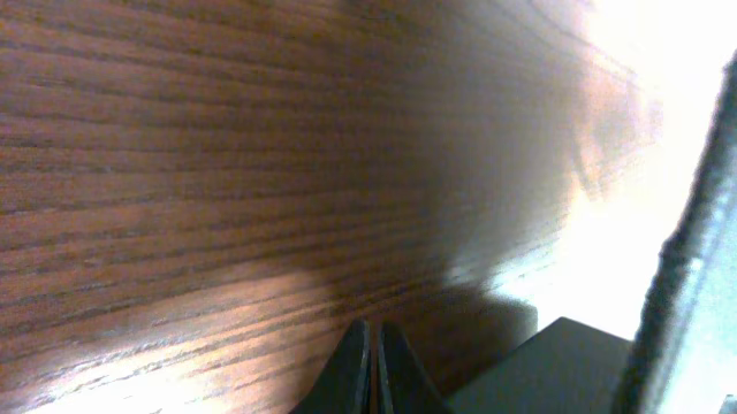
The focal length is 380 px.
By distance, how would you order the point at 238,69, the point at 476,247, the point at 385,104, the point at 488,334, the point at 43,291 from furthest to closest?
the point at 488,334 > the point at 476,247 > the point at 385,104 > the point at 238,69 > the point at 43,291

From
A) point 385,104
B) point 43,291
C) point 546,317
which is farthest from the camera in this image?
point 546,317

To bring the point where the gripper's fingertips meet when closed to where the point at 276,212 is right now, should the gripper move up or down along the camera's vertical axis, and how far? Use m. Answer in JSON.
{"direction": "up", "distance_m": 0.032}

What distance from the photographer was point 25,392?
0.08 m

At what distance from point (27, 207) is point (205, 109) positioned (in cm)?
4.2

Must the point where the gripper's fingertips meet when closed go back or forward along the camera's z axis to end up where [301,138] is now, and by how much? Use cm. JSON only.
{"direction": "forward", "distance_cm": 1.9}

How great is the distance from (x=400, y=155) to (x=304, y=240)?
5.0 cm

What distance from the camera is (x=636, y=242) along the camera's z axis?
1.326 feet

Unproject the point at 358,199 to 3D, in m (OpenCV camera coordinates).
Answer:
(-0.004, -0.003, 0.133)

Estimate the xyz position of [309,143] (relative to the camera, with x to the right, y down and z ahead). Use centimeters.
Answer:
(-1.9, -2.0, 11.6)

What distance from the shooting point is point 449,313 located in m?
0.18

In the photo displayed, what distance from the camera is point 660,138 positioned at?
1.361 ft

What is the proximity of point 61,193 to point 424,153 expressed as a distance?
0.12m

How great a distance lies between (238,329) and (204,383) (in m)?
0.02

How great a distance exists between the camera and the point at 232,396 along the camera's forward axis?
111 mm

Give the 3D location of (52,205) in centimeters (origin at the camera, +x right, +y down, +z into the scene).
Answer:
(-6.7, 0.0, 7.8)

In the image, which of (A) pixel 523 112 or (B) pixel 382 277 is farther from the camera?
(A) pixel 523 112

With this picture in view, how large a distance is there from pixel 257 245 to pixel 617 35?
0.31m

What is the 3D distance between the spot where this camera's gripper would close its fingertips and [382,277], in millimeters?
52

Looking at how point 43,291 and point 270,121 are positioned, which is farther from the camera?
point 270,121

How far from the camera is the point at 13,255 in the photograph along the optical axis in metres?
0.07

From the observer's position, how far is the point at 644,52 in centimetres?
33.3

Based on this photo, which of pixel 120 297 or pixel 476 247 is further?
pixel 476 247

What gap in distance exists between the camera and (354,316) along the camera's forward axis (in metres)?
0.14

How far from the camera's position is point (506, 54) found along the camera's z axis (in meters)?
0.18

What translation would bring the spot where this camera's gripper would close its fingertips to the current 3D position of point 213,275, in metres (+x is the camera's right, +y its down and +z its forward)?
(-0.042, -0.015, 0.007)

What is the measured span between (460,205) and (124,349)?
0.450 ft
